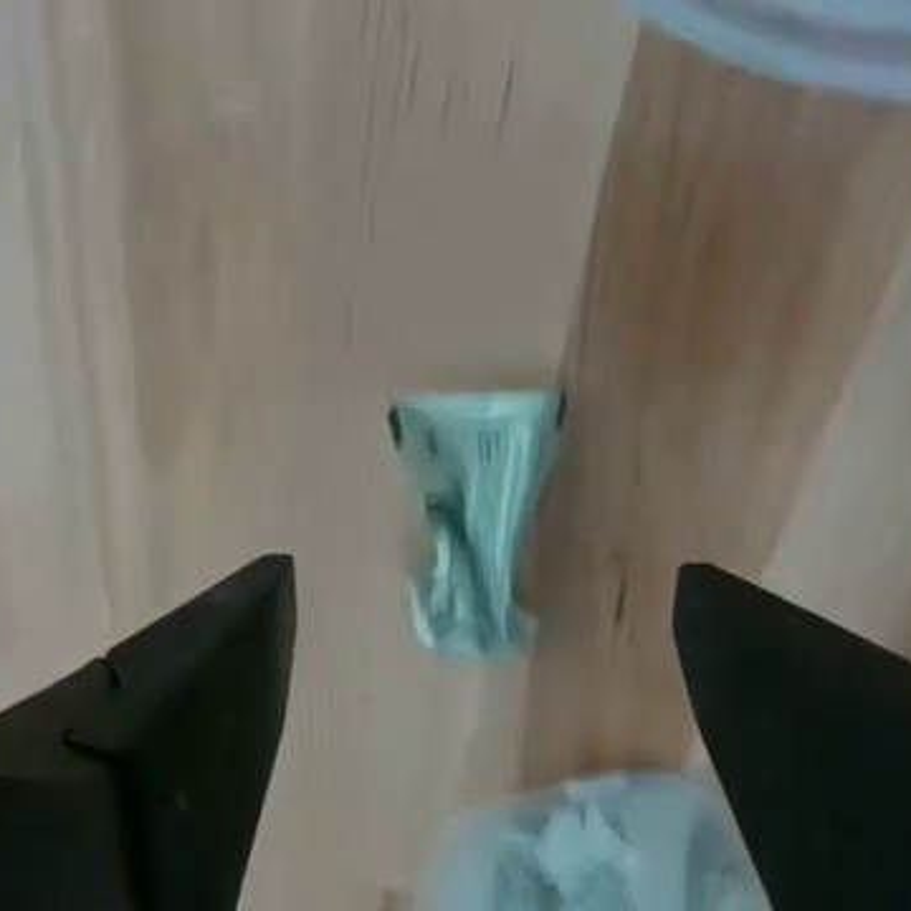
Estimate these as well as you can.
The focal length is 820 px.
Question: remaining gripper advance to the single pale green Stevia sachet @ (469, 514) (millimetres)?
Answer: Roughly 38 mm

